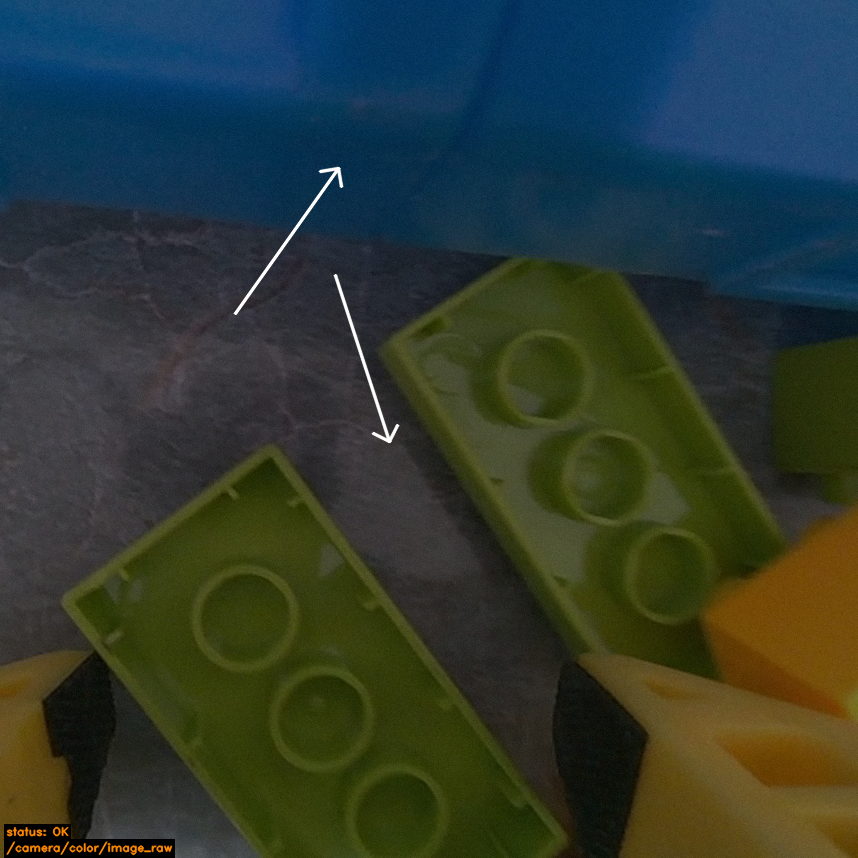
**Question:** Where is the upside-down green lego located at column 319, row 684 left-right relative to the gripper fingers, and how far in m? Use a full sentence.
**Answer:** Compared with the fingertips, the upside-down green lego located at column 319, row 684 sits off to the side by 0.002 m to the left.

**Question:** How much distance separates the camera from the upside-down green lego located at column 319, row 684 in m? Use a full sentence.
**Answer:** The depth of the upside-down green lego located at column 319, row 684 is 0.096 m.

